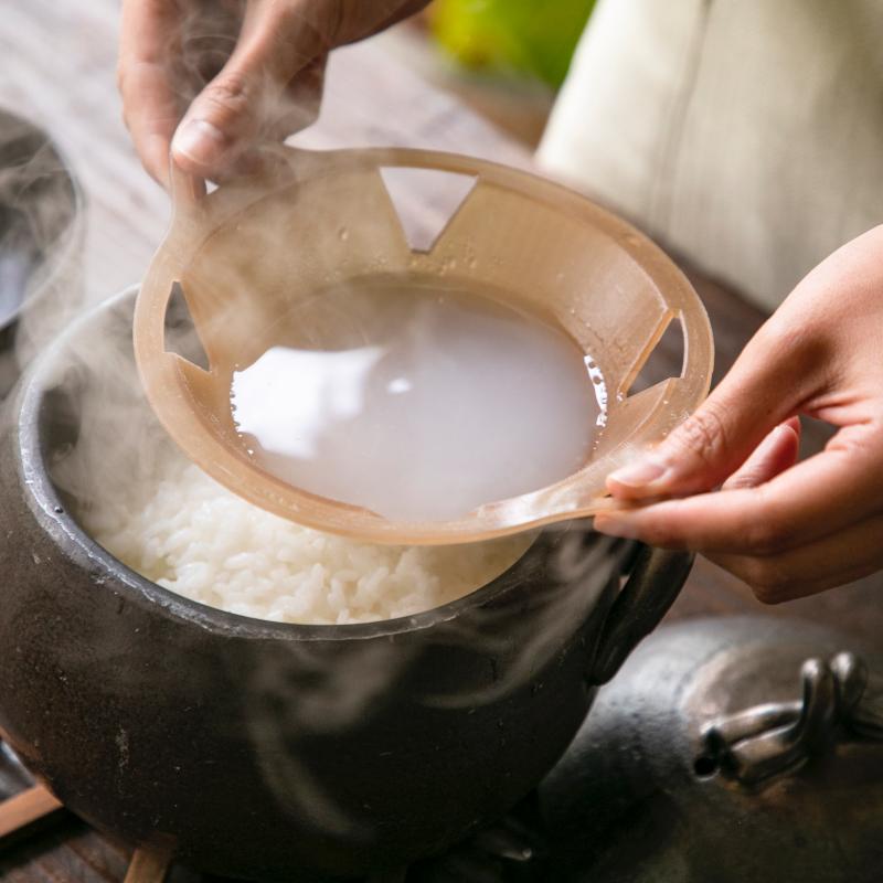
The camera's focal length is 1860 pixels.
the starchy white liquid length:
10.9 cm.
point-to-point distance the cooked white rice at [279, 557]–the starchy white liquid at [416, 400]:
6.4 cm.
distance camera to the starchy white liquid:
55.5 cm.
